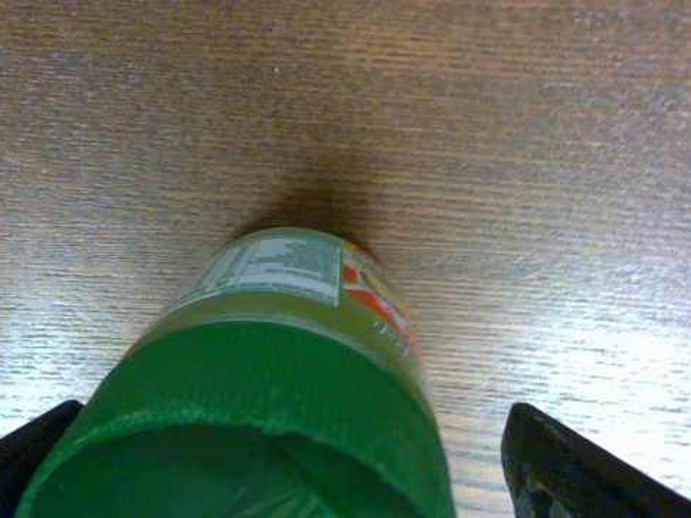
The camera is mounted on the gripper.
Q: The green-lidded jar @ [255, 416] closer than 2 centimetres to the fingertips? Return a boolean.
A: False
